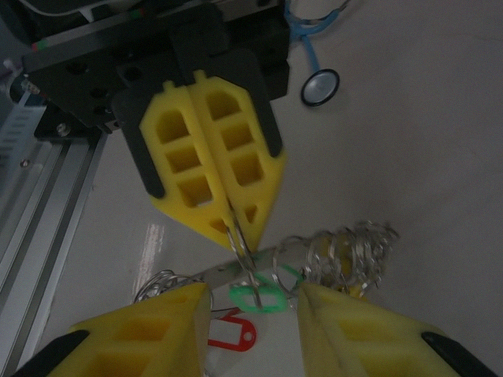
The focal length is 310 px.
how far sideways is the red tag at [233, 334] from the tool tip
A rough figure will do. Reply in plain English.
It comes to 15 mm left.
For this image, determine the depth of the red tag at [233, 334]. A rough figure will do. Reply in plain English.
The depth is 228 mm.
